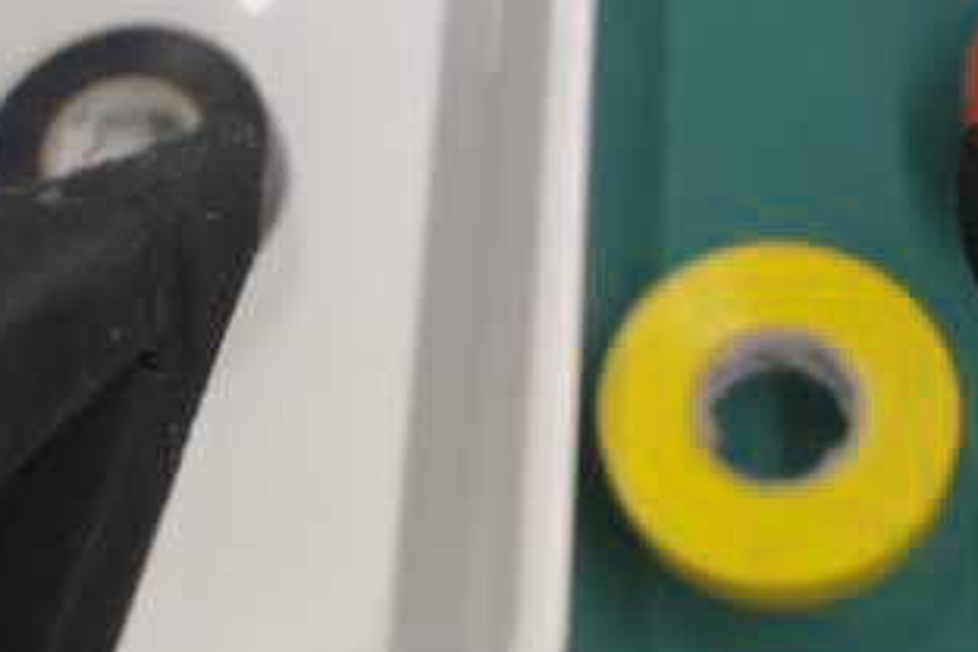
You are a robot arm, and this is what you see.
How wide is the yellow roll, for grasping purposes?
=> 74 millimetres.
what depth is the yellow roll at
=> 405 millimetres.
